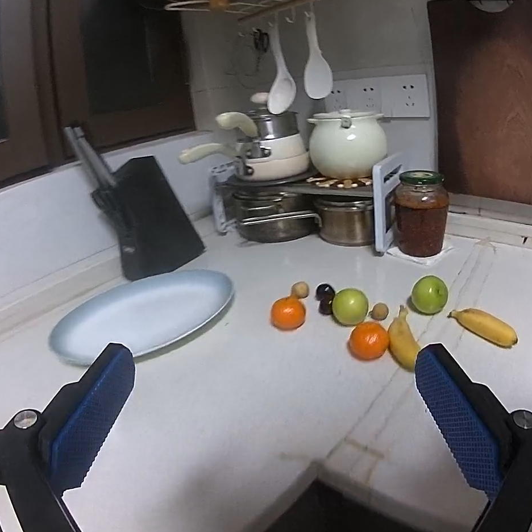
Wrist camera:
The physical width of the orange seen at (368, 339) comes out to 47 mm.
The distance between the lens and the plate seen at (147, 314) is 537 mm.
Looking at the orange seen at (368, 339) and the jar seen at (422, 198), the camera sits closer to the orange.
